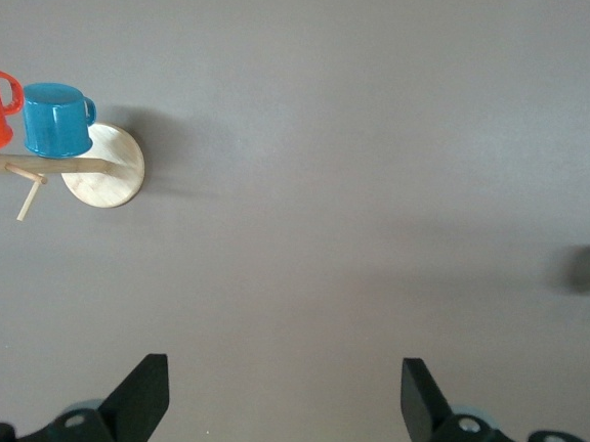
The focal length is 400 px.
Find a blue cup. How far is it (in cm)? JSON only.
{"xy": [57, 114], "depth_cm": 45.0}
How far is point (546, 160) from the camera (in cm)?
60.0
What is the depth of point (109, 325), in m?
0.661
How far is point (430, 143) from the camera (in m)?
0.602
